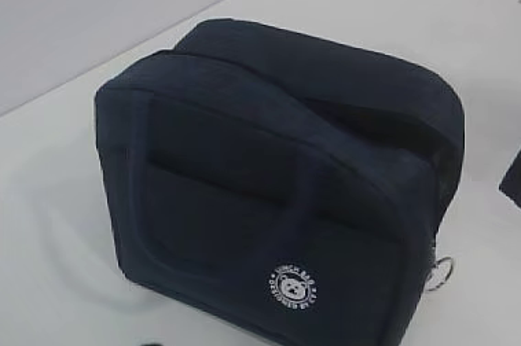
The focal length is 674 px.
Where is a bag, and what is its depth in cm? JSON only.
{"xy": [271, 180], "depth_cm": 37.5}
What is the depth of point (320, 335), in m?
0.451
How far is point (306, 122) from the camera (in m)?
0.365
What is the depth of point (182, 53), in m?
0.408
